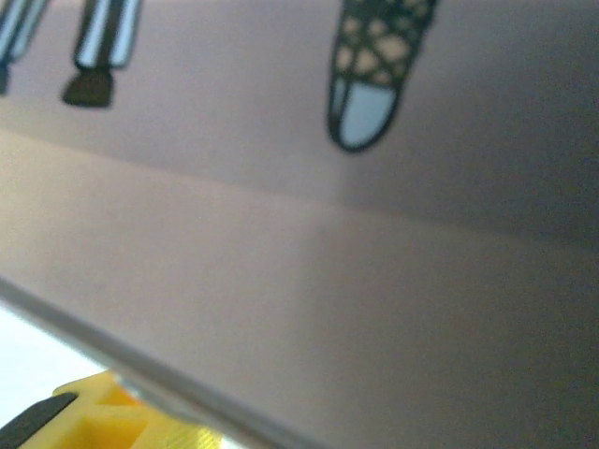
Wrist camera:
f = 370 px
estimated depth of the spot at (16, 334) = 15.9 centimetres.
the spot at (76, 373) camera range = 14.2 centimetres.
